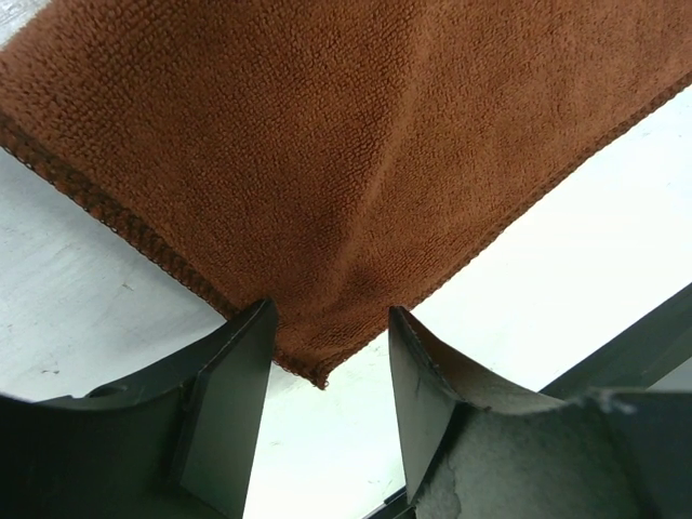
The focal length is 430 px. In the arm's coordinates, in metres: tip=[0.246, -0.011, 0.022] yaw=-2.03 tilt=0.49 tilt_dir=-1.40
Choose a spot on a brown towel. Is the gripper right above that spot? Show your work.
Brown towel: pixel (320, 156)
Going straight down, the gripper lands at: (320, 297)
Error right in the image ≈ 0.001 m
Error up in the image ≈ 0.054 m
Image right, in the arm's axes = (cos(yaw), sin(yaw)) = (cos(-2.03), sin(-2.03)) = (-0.443, -0.896)
Image up, in the arm's axes = (-sin(yaw), cos(yaw)) = (0.896, -0.443)
Move = error right · image right + error up · image up = 0.001 · (-0.443, -0.896) + 0.054 · (0.896, -0.443) = (0.048, -0.025) m
Target = tip + move = (0.246, -0.011) + (0.048, -0.025) = (0.294, -0.036) m
Distance to move = √(0.048² + (-0.025)²) = 0.054 m
Lined up (within 0.02 m)? 0.054 ≥ 0.02, so no
